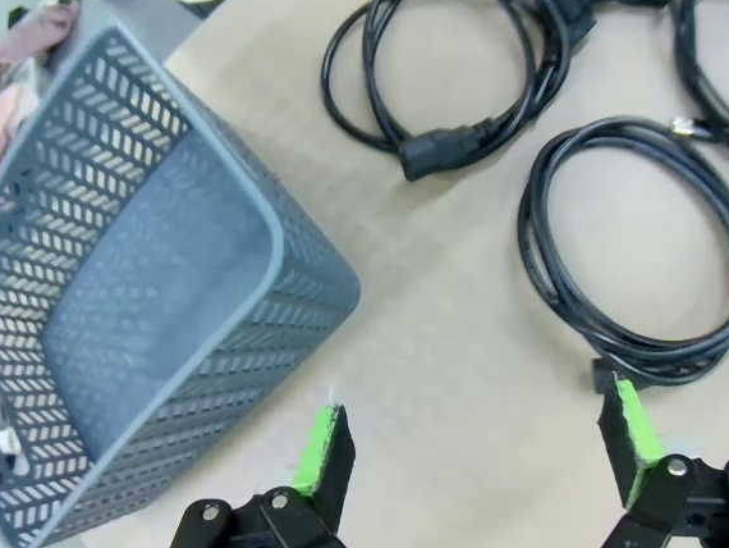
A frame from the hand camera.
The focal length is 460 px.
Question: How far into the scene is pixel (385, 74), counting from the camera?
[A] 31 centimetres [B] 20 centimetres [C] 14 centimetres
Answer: A

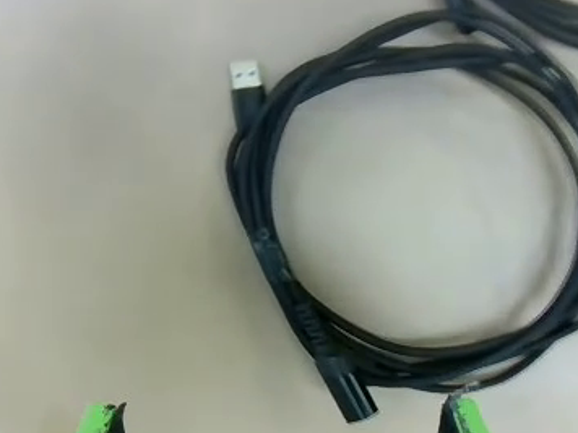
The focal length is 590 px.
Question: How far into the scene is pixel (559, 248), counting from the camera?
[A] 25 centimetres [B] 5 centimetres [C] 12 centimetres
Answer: A

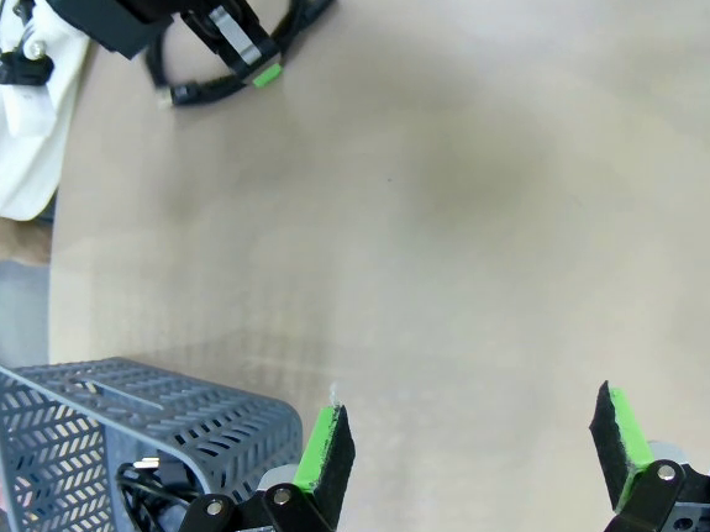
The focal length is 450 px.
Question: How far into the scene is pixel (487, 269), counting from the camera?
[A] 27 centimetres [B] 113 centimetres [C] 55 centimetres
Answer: A

